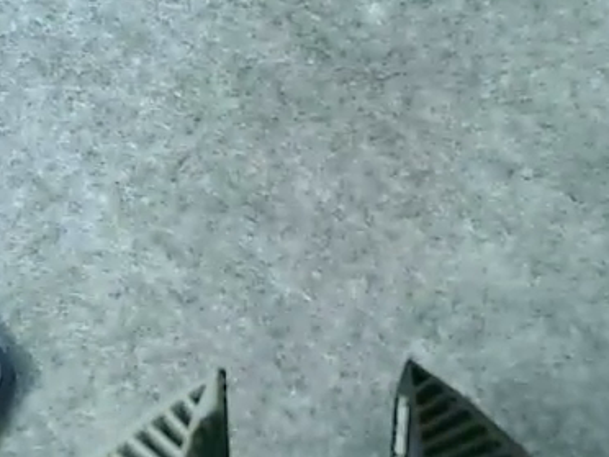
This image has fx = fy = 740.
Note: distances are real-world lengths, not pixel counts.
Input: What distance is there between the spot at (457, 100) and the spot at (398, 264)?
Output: about 0.045 meters
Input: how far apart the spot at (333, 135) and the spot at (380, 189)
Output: about 0.018 meters
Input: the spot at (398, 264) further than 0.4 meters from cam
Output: no
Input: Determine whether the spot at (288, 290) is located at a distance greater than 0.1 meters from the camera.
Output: yes
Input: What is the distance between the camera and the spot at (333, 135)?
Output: about 0.184 meters
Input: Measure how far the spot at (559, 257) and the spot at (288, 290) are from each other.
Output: about 0.063 meters
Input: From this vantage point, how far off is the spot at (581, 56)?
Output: about 0.186 meters
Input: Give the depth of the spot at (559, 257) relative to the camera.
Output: about 0.171 meters
